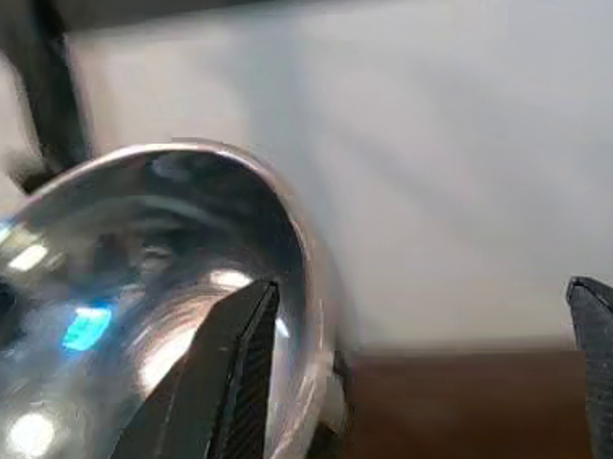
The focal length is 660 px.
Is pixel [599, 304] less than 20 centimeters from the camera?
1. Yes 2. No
1
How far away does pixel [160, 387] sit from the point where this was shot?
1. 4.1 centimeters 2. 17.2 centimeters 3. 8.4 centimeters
3
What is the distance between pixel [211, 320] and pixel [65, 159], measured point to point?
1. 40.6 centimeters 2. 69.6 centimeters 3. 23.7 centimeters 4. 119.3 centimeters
2
